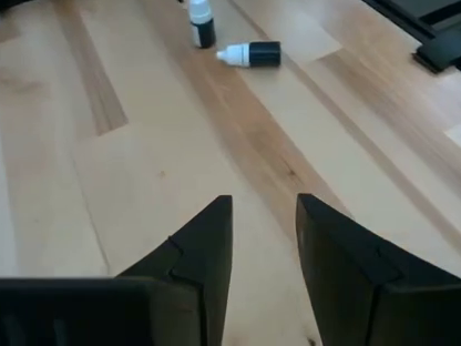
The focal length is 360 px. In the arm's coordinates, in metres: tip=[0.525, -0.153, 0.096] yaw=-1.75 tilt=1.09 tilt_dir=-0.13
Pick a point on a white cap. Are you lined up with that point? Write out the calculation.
White cap: at (201, 11)
Where the gripper would land if it went straight down: (275, 311)
Offset right in the picture ≈ -0.040 m
Offset up in the picture ≈ 0.203 m
Picture right, in the arm's axes = (cos(yaw), sin(yaw)) = (cos(-1.75), sin(-1.75)) = (-0.178, -0.984)
Picture up, in the arm's axes = (-sin(yaw), cos(yaw)) = (0.984, -0.178)
Move = offset right · picture right + offset up · picture up = -0.040 · (-0.178, -0.984) + 0.203 · (0.984, -0.178) = (0.207, 0.003) m
New position = tip + move = (0.525, -0.153) + (0.207, 0.003) = (0.732, -0.150) m
Distance to move = √(0.207² + 0.003²) = 0.207 m
Lined up (within 0.02 m)? 0.207 ≥ 0.02, so no
